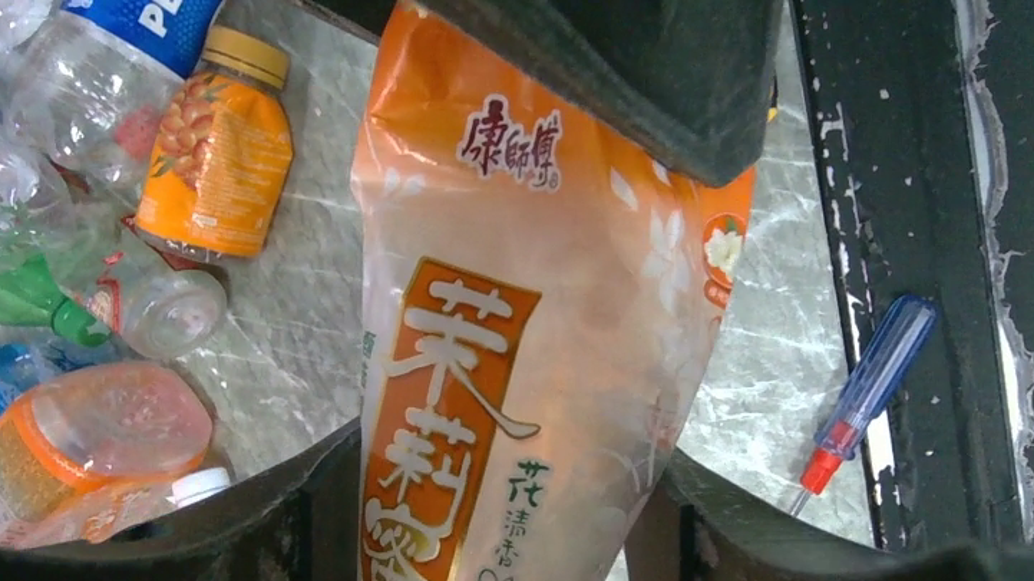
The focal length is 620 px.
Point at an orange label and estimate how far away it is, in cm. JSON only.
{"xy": [224, 151], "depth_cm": 31.0}
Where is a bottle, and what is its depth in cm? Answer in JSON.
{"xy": [111, 423], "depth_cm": 32.6}
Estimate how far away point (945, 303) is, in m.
0.287
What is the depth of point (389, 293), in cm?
9.9
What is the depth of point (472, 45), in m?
0.092
